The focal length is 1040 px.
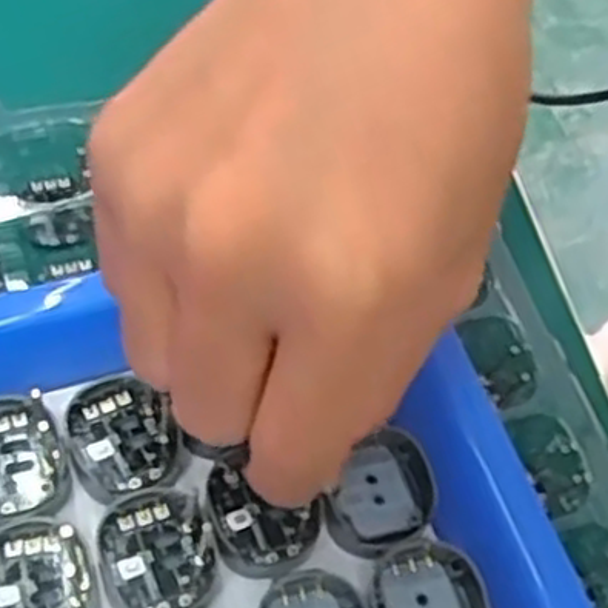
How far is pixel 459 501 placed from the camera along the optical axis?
243mm

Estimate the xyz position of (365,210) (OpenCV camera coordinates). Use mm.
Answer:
(10, -15, 171)

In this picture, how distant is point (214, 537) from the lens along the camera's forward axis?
0.764 ft

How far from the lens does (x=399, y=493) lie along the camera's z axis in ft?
0.794

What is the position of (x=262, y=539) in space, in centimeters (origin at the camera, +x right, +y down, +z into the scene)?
(-1.0, 5.3, 23.4)

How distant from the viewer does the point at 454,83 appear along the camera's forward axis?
0.609ft

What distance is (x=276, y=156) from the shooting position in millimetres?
174

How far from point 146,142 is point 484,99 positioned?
0.062 metres

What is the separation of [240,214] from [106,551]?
0.313ft

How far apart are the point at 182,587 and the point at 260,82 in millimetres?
110

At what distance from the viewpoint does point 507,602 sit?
23.4cm

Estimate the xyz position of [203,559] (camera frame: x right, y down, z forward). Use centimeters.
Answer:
(-2.2, 5.7, 23.0)

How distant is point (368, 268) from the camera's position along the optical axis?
0.168 metres

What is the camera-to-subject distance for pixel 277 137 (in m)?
0.176

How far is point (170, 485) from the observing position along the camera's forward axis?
0.781ft
